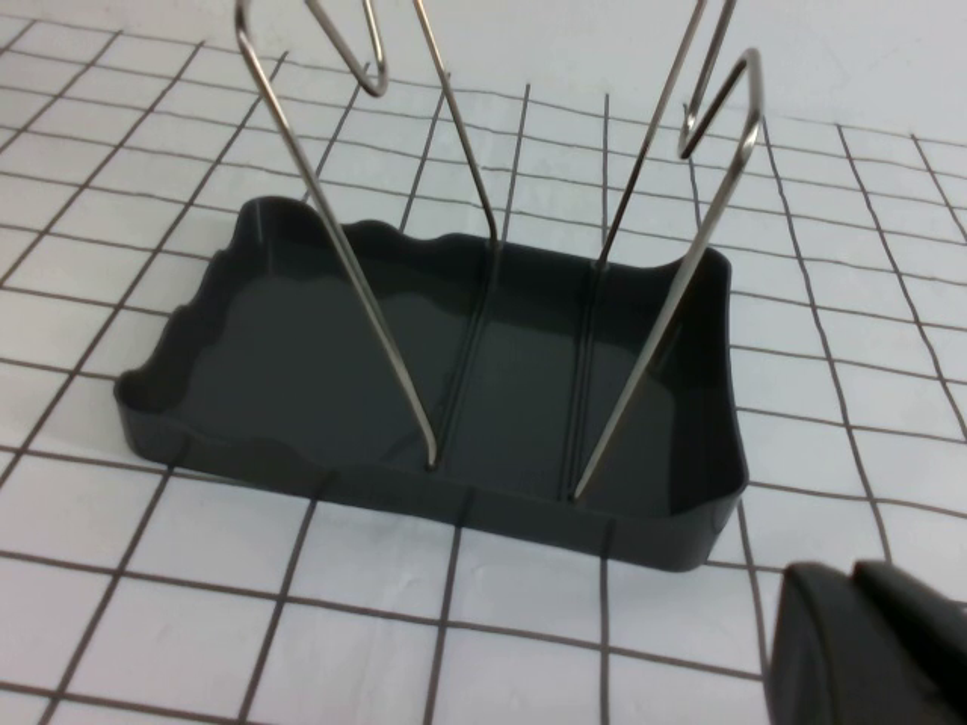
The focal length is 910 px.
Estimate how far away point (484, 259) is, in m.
0.43
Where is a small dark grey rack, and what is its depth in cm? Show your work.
Position in the image: (519, 391)
Opposite edges: (211, 265), (727, 286)
Span in pixels = √((727 − 211)² + (286 − 265)²) = 516 px
Actual span ≈ 23.0 cm
Distance from the camera = focal length × actual span / span in pixels = 910 × 23.0 / 516 = 40.6 cm
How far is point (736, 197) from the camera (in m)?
0.53
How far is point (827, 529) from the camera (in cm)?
35.4
